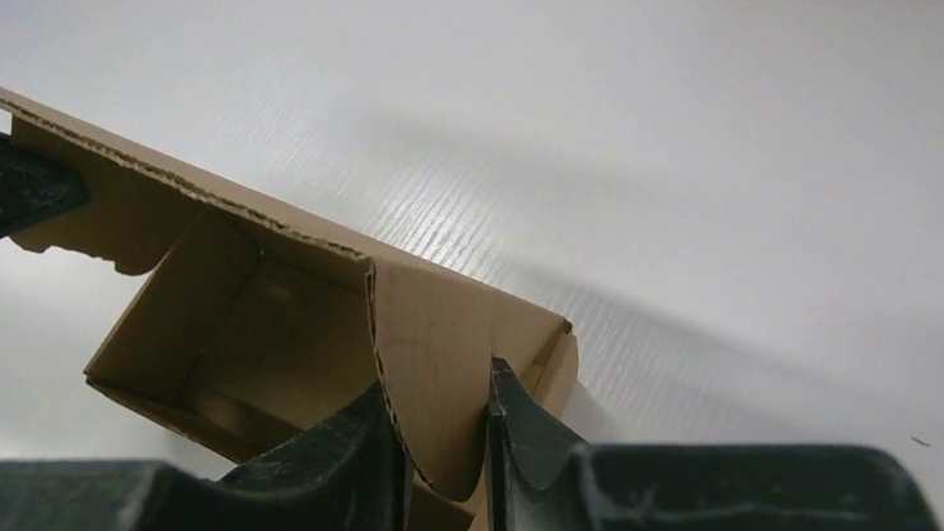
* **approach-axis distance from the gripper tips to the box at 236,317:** 3.7 inches
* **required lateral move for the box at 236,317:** Left
